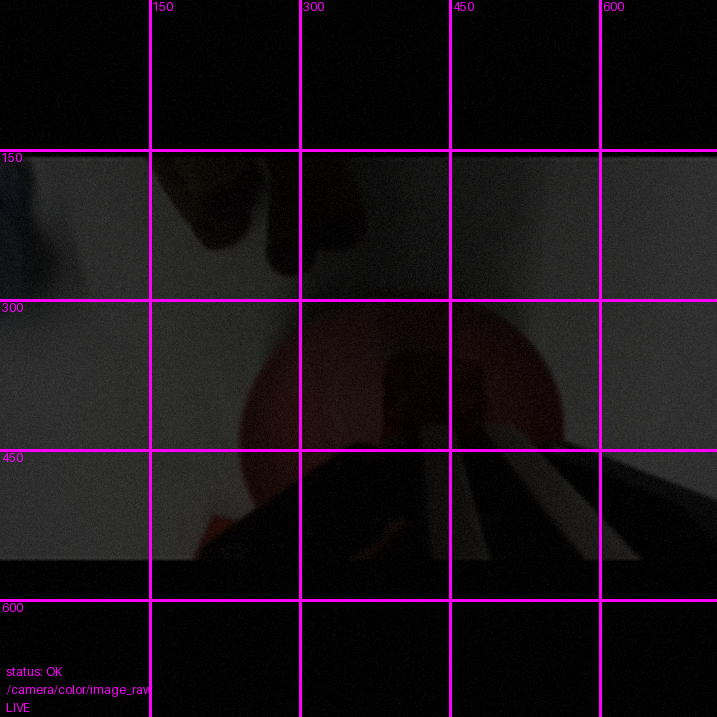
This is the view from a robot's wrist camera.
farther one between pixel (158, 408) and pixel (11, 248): pixel (158, 408)
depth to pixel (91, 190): 22.0cm
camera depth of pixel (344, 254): 23.4cm
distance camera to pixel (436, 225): 23.1cm
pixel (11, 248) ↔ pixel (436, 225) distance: 22.5cm
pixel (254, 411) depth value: 20.0cm
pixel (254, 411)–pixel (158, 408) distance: 10.1cm
